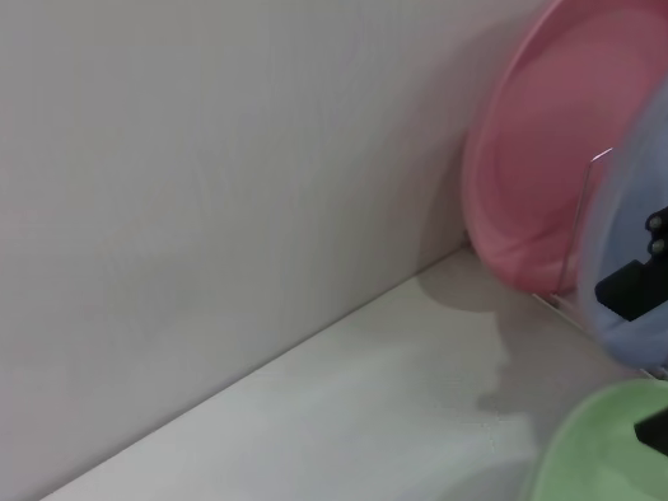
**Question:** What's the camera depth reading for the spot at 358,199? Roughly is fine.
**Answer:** ~43 centimeters

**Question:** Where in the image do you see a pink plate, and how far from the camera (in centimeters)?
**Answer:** 568,129, 45 centimeters

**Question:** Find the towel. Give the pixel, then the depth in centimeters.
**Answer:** I don't see the towel anywhere in the frame.

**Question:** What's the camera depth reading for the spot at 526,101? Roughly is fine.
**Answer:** ~42 centimeters

